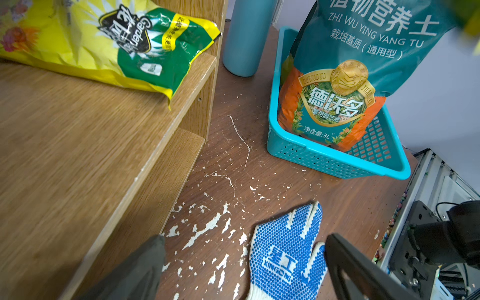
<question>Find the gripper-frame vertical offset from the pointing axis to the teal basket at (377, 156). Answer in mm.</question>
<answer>81 down</answer>
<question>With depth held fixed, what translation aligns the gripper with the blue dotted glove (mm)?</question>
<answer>68 to the right, 178 down</answer>
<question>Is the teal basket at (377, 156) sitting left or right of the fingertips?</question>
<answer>right</answer>
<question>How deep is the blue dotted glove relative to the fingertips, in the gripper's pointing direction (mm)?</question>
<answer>86</answer>
